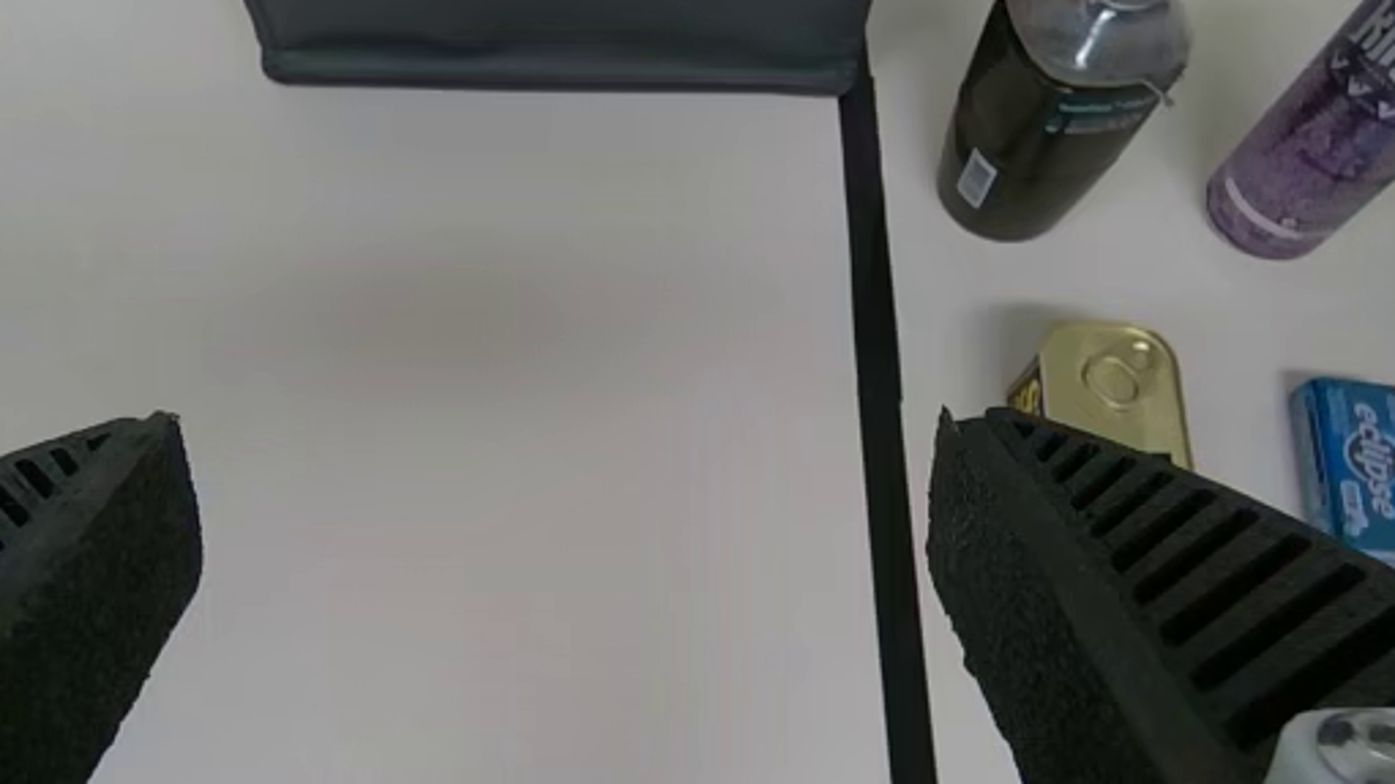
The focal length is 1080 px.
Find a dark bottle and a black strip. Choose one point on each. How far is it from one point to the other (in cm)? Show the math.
Dark bottle: pixel (1085, 45), depth ≈ 39.2 cm
Black strip: pixel (866, 208), depth ≈ 51.4 cm
Gap in the image plane ≈ 7.0 cm
Depth gap = 51.4 − 39.2 = 12.2 cm
Total distance = √(gap in the image plane² + depth gap²) = √(7.0² + 12.2²) = 14.1 cm
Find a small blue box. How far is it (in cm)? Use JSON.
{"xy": [1352, 427], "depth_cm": 44.9}
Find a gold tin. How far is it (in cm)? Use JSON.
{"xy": [1104, 381], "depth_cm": 42.5}
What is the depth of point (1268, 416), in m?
0.47
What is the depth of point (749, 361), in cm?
48.0
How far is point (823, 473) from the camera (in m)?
0.46
